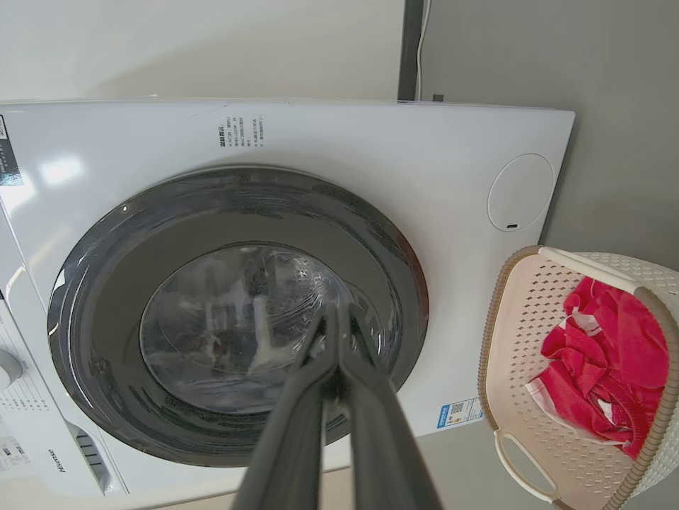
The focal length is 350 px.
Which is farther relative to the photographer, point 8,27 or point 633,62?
point 8,27

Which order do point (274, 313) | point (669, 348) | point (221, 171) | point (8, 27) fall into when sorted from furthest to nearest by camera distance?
point (8, 27) > point (274, 313) > point (221, 171) > point (669, 348)

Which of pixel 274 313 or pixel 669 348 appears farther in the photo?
pixel 274 313

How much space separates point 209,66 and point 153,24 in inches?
5.16

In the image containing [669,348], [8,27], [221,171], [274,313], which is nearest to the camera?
[669,348]

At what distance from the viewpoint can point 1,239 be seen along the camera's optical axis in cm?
38.5

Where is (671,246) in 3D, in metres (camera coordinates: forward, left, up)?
(0.395, -0.380, 0.011)

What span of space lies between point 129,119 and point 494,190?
17.96 inches

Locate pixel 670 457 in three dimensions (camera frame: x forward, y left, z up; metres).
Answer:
(0.309, -0.318, -0.192)

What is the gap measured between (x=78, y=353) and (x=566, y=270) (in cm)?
63.7

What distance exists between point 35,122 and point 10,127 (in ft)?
0.085

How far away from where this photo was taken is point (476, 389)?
668 millimetres

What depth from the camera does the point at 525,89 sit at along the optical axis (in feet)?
1.939

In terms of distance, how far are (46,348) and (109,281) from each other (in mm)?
168

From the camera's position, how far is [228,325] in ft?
1.608

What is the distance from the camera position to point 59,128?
0.359m

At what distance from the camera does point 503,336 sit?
519 mm

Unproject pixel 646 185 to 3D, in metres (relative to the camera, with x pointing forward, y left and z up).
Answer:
(0.419, -0.367, 0.083)

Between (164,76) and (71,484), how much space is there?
0.835 meters

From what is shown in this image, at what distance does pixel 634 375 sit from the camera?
0.377 metres

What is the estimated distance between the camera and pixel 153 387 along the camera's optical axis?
1.530 feet

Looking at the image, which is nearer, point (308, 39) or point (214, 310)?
point (214, 310)

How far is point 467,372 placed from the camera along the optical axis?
2.108ft
